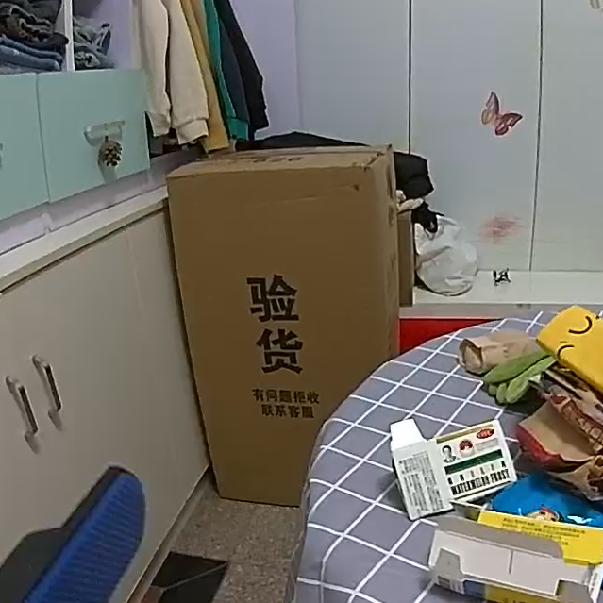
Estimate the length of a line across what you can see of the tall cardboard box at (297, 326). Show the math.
Physical span ≈ 47.0 cm
Endpoints: (188, 335), (397, 319)
Span in the image = √((397 - 188)² + (335 - 319)²) = 210 px
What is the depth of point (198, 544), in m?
1.26
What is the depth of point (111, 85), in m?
1.07
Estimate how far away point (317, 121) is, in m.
1.77
